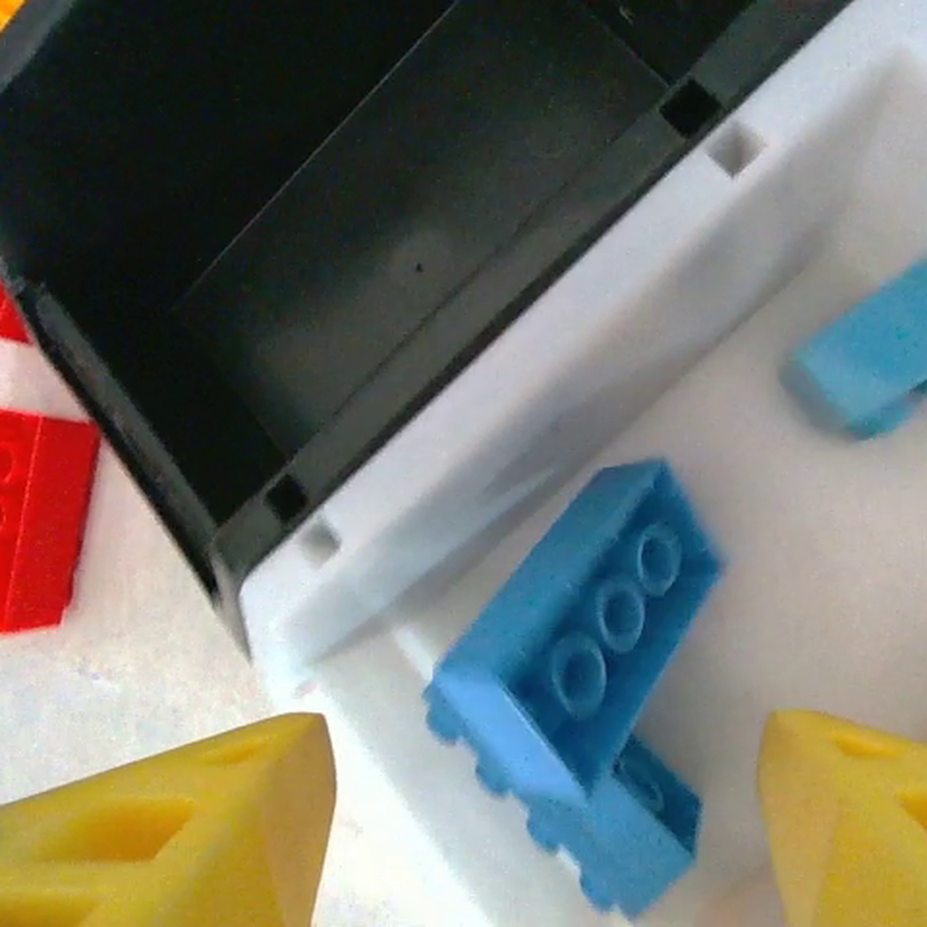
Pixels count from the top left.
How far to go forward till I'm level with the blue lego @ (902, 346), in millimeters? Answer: around 73 millimeters
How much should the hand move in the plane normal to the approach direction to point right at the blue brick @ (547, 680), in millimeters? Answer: right by 1 millimeter, down by 21 millimeters
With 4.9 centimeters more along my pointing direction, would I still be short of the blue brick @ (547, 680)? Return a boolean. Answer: false
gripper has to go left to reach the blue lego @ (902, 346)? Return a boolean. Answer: false
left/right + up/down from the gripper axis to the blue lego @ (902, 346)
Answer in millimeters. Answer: right by 70 millimeters and up by 29 millimeters
